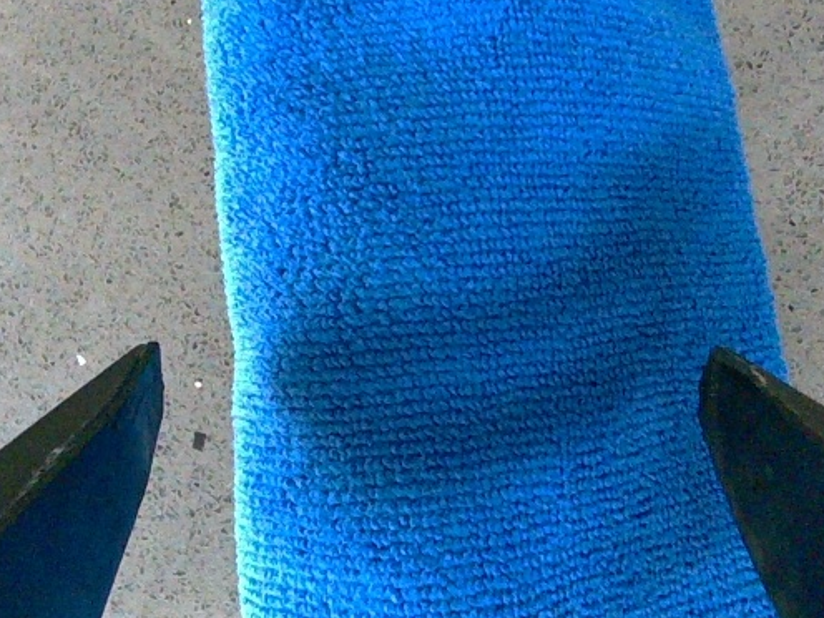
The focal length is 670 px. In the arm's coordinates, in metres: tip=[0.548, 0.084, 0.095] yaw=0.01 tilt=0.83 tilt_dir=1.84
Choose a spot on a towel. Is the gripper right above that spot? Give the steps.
Towel: pixel (479, 205)
Where the gripper would land: (421, 371)
Error right in the image ≈ 0.010 m
Error up in the image ≈ 0.027 m
Image right, in the arm's axes = (cos(yaw), sin(yaw)) = (cos(0.01), sin(0.01)) = (1.000, 0.010)
Image up, in the arm's axes = (-sin(yaw), cos(yaw)) = (-0.010, 1.000)
Move = error right × image right + error up × image up = 0.010 × (1.000, 0.010) + 0.027 × (-0.010, 1.000) = (0.010, 0.027) m
New position = tip + move = (0.548, 0.084) + (0.010, 0.027) = (0.558, 0.111) m
Length of the move = √(0.010² + 0.027²) = 0.029 m
Lined up (within 0.02 m)? 0.029 ≥ 0.02, so no
